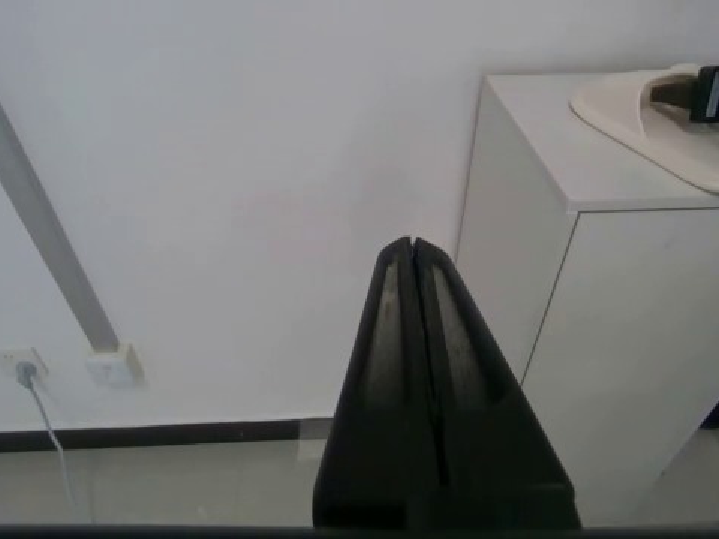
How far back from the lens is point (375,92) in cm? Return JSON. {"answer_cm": 52.1}
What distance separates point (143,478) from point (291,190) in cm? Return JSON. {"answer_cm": 62.7}
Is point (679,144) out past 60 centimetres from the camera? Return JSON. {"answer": false}
